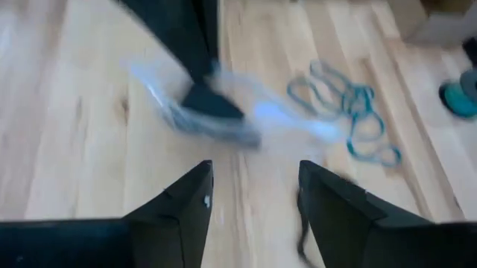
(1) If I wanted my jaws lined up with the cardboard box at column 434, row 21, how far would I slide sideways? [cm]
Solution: right 28.2 cm
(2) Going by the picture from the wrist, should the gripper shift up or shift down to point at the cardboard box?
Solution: up
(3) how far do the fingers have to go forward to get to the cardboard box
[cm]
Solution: 29.6 cm
